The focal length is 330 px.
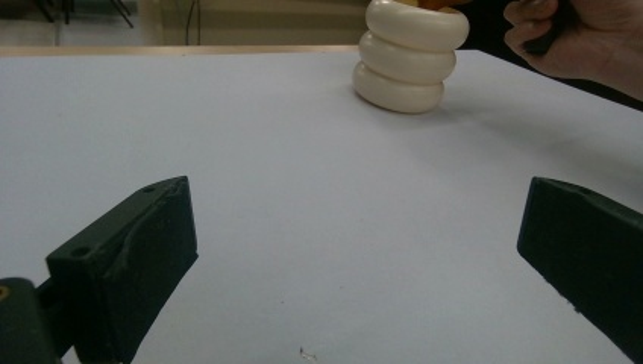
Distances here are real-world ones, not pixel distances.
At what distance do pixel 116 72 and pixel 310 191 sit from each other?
0.808 feet

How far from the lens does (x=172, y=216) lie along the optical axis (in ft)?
0.258

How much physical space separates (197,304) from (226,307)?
13mm

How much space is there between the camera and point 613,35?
0.276m

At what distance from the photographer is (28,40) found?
2.178 metres

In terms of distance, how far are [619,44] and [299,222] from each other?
12.16 inches

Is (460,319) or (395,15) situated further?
(395,15)

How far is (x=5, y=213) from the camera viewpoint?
0.165 meters

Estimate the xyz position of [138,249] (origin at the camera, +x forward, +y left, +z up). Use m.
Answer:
(0.066, 0.037, -0.014)

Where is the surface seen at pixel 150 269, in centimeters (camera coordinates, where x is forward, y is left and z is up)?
(7.1, 3.7, -1.9)

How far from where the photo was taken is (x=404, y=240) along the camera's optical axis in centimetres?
19.7

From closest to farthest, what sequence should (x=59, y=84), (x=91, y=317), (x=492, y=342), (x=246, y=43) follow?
(x=91, y=317)
(x=492, y=342)
(x=59, y=84)
(x=246, y=43)

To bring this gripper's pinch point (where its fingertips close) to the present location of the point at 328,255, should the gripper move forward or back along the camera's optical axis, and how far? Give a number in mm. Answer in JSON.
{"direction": "forward", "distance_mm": 67}

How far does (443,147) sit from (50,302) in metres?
0.298

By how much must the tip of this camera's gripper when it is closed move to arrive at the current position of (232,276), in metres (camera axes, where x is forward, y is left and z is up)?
(0.047, 0.053, -0.044)

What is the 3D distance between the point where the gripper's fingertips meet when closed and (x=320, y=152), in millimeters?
152

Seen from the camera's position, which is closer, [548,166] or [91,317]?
[91,317]

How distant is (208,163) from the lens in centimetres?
22.6

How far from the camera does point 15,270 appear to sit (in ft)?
0.465

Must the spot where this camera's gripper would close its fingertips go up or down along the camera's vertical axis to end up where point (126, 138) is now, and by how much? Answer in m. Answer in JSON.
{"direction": "up", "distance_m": 0.033}

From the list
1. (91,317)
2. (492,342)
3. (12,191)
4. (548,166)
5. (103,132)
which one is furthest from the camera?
(548,166)

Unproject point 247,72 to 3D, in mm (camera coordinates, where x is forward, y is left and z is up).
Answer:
(375, 84, 126)

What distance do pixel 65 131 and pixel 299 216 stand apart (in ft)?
0.581

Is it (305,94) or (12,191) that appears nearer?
(12,191)

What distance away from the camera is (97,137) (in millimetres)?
229

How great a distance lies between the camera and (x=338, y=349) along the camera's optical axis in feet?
0.455

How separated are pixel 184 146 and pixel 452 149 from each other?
23.0 cm
